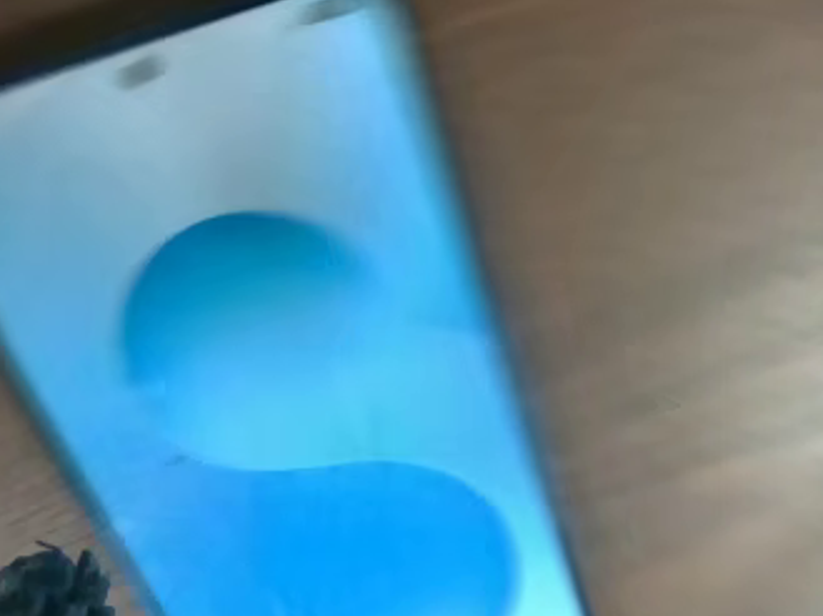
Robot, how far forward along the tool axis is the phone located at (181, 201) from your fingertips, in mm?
45
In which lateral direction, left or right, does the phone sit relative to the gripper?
left
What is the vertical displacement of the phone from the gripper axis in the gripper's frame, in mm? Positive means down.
-34
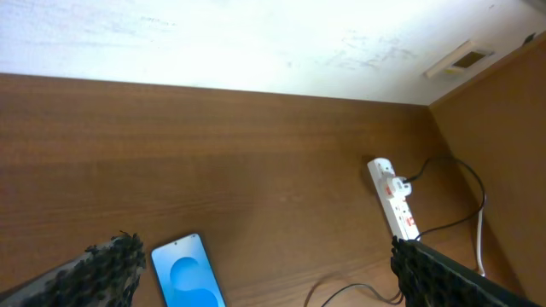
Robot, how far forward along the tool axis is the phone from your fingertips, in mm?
196
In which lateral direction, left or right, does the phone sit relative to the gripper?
left
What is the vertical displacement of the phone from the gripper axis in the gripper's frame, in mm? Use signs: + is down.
+274
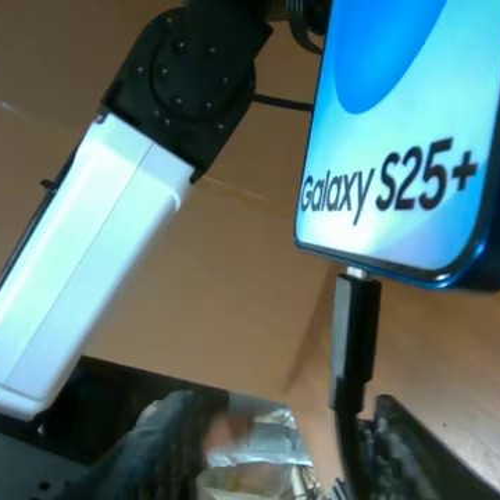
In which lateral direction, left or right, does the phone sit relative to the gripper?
right
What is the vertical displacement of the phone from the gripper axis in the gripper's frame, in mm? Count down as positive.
-68
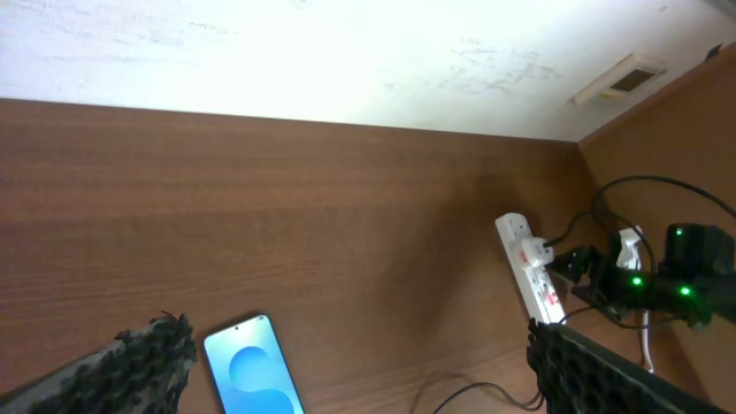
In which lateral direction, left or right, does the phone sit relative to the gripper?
left
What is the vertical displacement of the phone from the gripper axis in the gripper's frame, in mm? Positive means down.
+269
